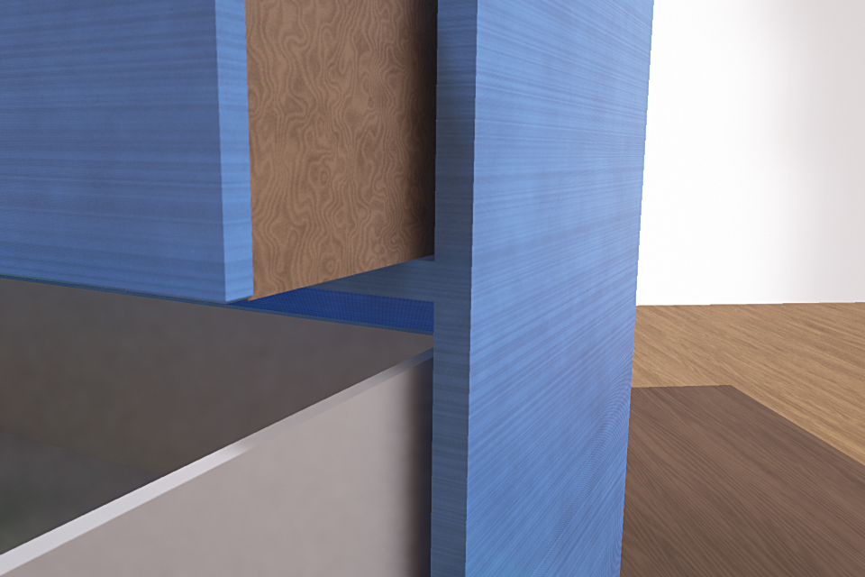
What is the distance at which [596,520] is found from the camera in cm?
55.2

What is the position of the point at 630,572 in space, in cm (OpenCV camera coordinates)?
(19.1, 27.4, 74.3)

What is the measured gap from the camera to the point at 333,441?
284mm

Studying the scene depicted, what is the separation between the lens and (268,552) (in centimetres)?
25.5

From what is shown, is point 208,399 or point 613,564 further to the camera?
point 613,564

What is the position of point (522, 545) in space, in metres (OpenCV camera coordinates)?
(0.047, 0.135, 0.405)

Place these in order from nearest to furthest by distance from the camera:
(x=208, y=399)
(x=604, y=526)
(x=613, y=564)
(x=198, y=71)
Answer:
(x=198, y=71), (x=208, y=399), (x=604, y=526), (x=613, y=564)

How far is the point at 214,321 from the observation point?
45.9 cm

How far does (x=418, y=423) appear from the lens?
1.132 feet

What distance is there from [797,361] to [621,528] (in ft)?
12.311

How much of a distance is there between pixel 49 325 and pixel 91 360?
45 millimetres

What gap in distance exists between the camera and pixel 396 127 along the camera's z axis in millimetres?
304

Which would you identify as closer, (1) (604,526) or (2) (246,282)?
(2) (246,282)

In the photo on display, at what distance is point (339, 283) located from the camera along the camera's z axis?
34.5 cm

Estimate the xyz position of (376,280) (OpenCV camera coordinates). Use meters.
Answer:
(-0.025, -0.003, 0.336)

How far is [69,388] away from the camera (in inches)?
20.88

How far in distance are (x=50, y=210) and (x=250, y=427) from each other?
235 millimetres

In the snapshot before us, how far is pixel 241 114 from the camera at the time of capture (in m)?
0.221

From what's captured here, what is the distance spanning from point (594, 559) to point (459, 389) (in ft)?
0.972

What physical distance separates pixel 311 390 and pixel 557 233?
162 mm

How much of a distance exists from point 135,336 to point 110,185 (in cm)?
27.9

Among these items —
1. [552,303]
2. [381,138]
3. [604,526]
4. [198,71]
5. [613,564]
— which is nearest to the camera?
[198,71]

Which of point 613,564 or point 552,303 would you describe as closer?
point 552,303
